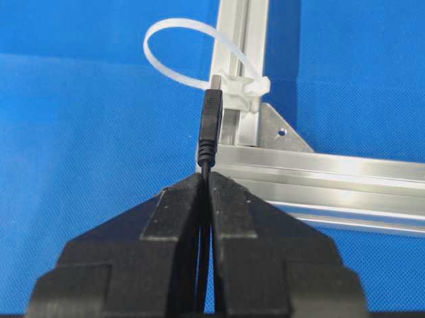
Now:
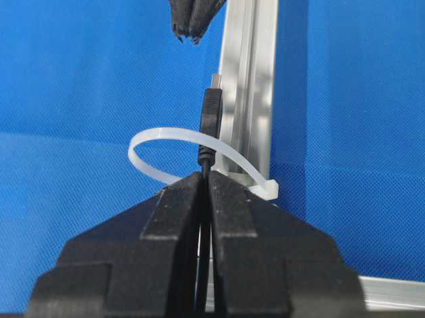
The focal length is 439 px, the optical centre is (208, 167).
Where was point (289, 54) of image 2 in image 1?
out of view
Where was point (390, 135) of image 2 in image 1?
[373, 56]
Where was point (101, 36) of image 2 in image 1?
out of view
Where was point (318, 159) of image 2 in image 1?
[308, 76]
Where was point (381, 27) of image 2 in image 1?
out of view
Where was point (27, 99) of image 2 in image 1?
[51, 29]
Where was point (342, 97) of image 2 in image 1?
[331, 25]
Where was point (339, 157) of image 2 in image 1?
[327, 74]
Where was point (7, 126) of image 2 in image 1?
[34, 52]
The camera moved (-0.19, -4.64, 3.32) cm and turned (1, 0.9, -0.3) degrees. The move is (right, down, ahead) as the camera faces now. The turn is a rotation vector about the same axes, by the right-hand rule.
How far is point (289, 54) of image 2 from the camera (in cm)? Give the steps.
In image 1: out of view, so can't triangulate
Depth ≈ 26.9 cm
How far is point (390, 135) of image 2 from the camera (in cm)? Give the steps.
In image 1: (373, 56)
Lens distortion: small
Corrected for the turn = (373, 56) rotated by (-1, -0.9, 0.3) degrees = (365, 66)
Parallax in y = 66 − 135 = -69 px
Pixels from centre = 66 − 167 = -101 px
Depth = (focal length × move down − pixels from centre × move ahead) ÷ parallax = (439 × (-4.64) − (-101) × 3.32) ÷ (-69) = (-2036.96 − (-335.32)) ÷ (-69) = -1701.64 ÷ (-69) = 24.7 cm
